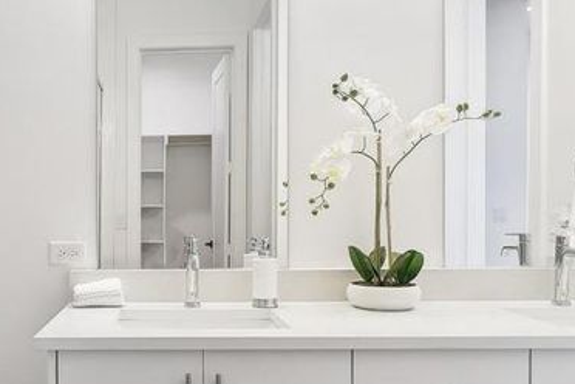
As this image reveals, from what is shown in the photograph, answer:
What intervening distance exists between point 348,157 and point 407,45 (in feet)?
1.26

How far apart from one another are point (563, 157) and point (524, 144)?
0.40ft

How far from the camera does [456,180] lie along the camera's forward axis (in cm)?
216

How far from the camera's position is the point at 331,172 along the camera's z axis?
6.42 feet

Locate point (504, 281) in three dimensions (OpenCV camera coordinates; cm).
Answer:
(63, 28, 216)

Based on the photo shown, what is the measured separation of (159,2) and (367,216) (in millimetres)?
899

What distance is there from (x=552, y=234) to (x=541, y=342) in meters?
0.68

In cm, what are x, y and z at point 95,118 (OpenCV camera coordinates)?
(-59, -22, 199)

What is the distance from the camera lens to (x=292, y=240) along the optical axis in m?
2.09

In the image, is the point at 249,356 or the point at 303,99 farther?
the point at 303,99

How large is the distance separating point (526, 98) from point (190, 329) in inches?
48.0

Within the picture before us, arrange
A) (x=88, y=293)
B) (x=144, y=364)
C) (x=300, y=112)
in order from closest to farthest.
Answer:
1. (x=144, y=364)
2. (x=88, y=293)
3. (x=300, y=112)

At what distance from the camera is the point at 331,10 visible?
2.15 metres

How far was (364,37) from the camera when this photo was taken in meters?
2.17

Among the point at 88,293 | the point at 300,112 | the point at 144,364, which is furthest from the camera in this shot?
the point at 300,112

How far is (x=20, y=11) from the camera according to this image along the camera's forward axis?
1983 mm

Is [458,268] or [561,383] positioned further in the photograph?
[458,268]

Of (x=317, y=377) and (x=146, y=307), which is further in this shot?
(x=146, y=307)

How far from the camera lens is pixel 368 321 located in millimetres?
1717

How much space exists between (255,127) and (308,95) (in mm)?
191

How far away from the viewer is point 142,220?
6.57ft

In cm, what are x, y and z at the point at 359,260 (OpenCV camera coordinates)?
(19, 20, 198)

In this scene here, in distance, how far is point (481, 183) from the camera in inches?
85.3
